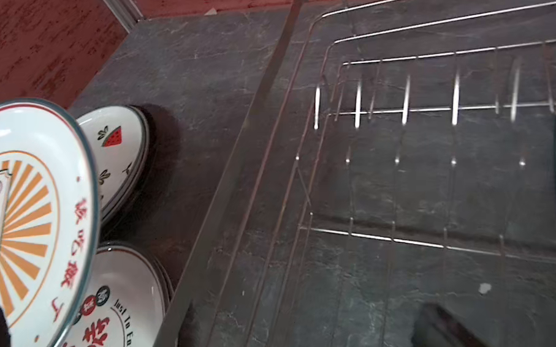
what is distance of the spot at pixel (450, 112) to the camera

approx. 377 mm

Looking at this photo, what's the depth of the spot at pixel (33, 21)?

approx. 655 mm

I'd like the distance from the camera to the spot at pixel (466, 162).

approx. 350 mm

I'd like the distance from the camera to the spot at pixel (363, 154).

approx. 390 mm

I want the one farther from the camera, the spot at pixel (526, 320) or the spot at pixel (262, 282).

the spot at pixel (262, 282)

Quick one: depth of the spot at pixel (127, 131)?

approx. 512 mm

